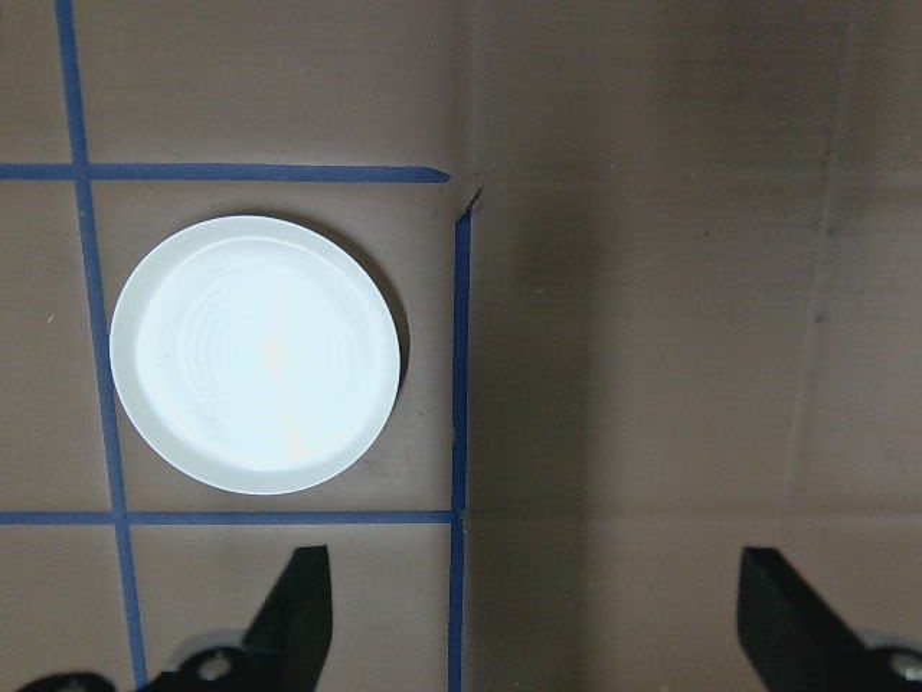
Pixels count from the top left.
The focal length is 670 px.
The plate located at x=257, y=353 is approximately 186 millimetres in width.
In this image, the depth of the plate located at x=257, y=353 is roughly 440 millimetres.
